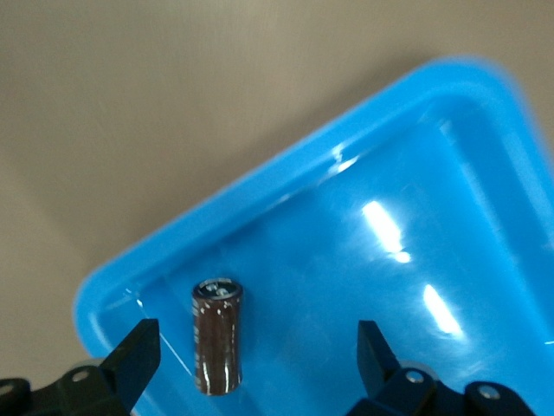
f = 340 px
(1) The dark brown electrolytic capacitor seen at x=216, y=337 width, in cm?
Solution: About 2.4 centimetres.
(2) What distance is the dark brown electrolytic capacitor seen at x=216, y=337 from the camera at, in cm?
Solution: Looks like 18.4 centimetres.
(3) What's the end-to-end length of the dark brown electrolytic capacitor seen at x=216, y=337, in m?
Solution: around 0.066 metres
